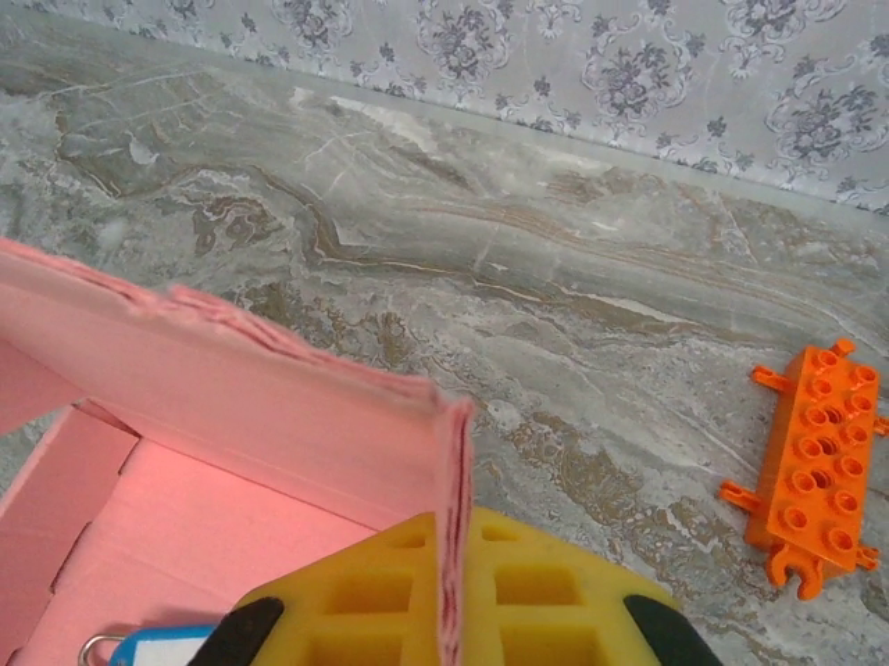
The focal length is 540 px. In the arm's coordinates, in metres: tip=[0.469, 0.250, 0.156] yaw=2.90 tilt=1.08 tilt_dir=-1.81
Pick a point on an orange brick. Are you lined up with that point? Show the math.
Orange brick: at (814, 473)
Where the gripper would land if lowered vertically: (453, 640)
Error right in the image ~ 0.150 m
Error up in the image ~ 0.056 m
Image right, in the arm's axes = (cos(yaw), sin(yaw)) = (cos(2.90), sin(2.90)) = (-0.971, 0.239)
Image up, in the arm's axes = (-sin(yaw), cos(yaw)) = (-0.239, -0.971)
Move = error right * image right + error up * image up = 0.150 * (-0.971, 0.239) + 0.056 * (-0.239, -0.971) = (-0.159, -0.019) m
Goal = tip + move = (0.469, 0.250) + (-0.159, -0.019) = (0.310, 0.231) m
Distance to move = sqrt((-0.159)**2 + (-0.019)**2) = 0.160 m
Lined up (within 0.02 m)? 0.160 >= 0.02, so no
